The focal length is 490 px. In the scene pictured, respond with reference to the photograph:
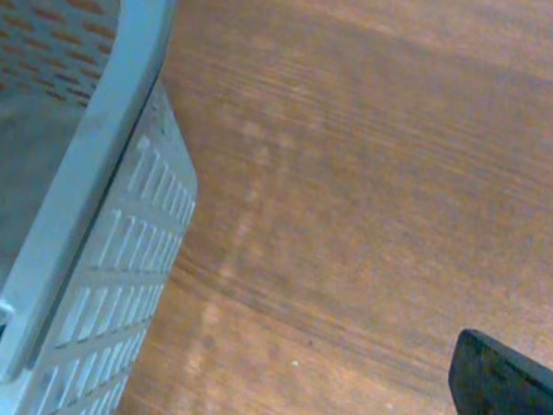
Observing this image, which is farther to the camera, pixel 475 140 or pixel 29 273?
pixel 475 140

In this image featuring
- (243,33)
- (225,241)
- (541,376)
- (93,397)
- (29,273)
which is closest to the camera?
(541,376)

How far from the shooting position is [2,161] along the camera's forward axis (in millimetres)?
411

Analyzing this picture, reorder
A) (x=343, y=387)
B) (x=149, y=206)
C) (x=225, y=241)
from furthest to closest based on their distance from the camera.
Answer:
(x=225, y=241)
(x=343, y=387)
(x=149, y=206)

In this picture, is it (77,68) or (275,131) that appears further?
(275,131)

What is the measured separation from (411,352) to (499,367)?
12.91 inches

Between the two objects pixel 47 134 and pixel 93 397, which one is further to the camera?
pixel 47 134

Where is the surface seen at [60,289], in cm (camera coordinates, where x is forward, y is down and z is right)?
(14.2, 2.5, -6.6)

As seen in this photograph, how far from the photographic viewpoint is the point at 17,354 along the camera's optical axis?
13.2 cm

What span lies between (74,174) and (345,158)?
315 mm

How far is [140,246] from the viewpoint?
0.28 m

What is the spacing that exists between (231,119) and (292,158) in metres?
0.07

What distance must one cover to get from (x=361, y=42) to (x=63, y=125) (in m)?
0.28

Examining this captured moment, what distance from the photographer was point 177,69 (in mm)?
456

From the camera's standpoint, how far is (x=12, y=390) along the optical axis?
137mm

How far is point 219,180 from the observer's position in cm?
43.3

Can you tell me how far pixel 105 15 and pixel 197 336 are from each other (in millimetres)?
273

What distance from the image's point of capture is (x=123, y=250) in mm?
244

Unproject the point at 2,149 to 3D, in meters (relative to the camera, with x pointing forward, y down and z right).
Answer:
(0.413, -0.053, -0.249)

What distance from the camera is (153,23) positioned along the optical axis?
14.7 cm

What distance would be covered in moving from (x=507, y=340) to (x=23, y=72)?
0.43 metres

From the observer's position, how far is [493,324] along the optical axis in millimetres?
397

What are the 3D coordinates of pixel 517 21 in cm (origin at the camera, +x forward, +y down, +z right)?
(44.1, -16.1, 20.7)
